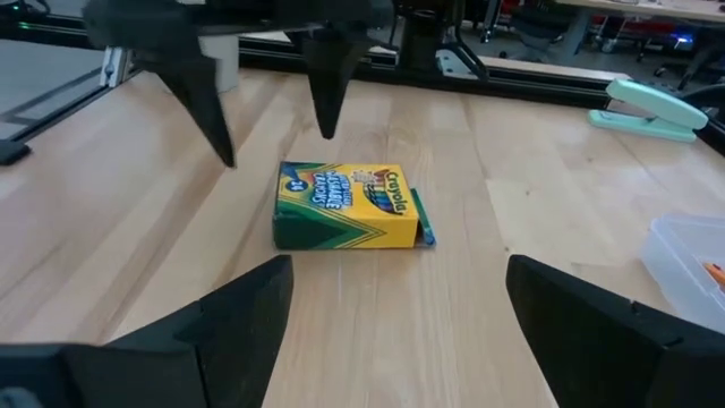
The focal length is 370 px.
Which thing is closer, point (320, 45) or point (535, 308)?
point (535, 308)

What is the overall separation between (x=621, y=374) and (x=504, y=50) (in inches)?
147.54

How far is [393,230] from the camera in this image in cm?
25.1

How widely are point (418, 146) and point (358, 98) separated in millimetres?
125

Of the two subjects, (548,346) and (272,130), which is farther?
(272,130)

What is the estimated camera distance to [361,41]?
0.243m

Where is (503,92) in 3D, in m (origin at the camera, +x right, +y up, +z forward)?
(0.189, 0.154, 0.495)

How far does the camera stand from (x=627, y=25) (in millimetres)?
3458

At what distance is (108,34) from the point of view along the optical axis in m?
0.154

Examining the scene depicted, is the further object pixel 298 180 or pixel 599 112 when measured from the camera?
pixel 599 112

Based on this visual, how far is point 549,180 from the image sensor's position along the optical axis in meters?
0.350

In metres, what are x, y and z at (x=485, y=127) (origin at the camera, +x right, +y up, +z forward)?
(0.142, 0.091, 0.427)

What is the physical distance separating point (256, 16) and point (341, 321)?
0.596 ft

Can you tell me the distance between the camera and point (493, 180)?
0.342 meters

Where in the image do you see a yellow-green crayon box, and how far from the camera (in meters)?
(344, 206), 0.249 meters

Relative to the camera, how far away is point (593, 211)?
0.317 metres

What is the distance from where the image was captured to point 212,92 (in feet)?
0.664

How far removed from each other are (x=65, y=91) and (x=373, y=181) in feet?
1.232
